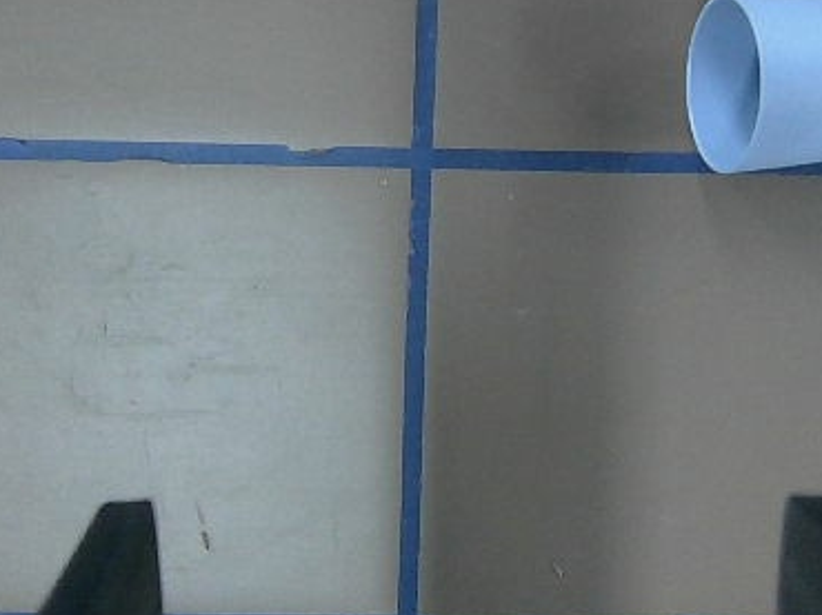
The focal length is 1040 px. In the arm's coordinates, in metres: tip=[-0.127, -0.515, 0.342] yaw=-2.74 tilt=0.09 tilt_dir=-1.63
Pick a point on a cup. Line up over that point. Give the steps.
Cup: pixel (798, 76)
Where the gripper would land: (407, 254)
Error right in the image ≈ 0.156 m
Error up in the image ≈ 0.079 m
Image right, in the arm's axes = (cos(yaw), sin(yaw)) = (cos(-2.74), sin(-2.74)) = (-0.920, -0.391)
Image up, in the arm's axes = (-sin(yaw), cos(yaw)) = (0.391, -0.920)
Move = error right × image right + error up × image up = 0.156 × (-0.920, -0.391) + 0.079 × (0.391, -0.920) = (-0.113, -0.134) m
Goal = tip + move = (-0.127, -0.515) + (-0.113, -0.134) = (-0.240, -0.649) m
Distance to move = √((-0.113)² + (-0.134)²) = 0.175 m
Already lined up (within 0.02 m)? 0.175 ≥ 0.02, so no
